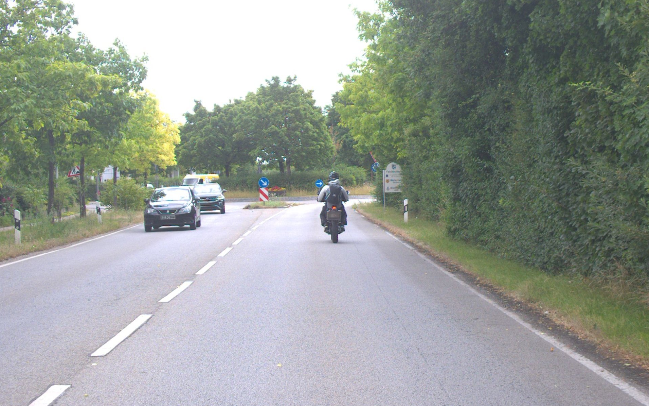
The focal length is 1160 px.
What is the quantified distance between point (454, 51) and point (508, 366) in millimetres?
12354

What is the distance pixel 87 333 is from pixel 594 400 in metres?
5.49

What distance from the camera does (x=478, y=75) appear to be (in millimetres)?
22632

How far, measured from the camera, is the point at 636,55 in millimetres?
12313

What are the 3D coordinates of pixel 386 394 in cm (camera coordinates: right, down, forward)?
(44, 136, 832)

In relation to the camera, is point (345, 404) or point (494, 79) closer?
point (345, 404)

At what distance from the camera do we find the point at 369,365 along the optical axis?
9712 millimetres

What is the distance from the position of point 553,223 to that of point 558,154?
5.98 ft

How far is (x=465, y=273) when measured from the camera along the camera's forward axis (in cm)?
1958

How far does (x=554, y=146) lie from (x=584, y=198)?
1.86 metres

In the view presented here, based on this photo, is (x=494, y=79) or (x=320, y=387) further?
(x=494, y=79)

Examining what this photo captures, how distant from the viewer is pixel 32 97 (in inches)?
1186

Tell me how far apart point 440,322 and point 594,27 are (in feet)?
13.0

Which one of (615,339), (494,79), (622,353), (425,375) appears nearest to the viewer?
(425,375)

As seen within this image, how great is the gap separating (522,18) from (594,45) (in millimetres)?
3027

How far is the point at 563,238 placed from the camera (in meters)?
18.1

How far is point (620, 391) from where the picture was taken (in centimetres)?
864

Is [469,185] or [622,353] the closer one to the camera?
[622,353]

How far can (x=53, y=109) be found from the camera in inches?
1255

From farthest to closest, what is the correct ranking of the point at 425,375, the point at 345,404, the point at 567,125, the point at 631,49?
the point at 567,125, the point at 631,49, the point at 425,375, the point at 345,404

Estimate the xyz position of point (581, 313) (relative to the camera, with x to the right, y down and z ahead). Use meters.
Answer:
(2.86, 1.22, 12.97)

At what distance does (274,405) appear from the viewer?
25.8ft

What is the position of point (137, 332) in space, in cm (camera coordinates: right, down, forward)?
(-186, 127, 1153)
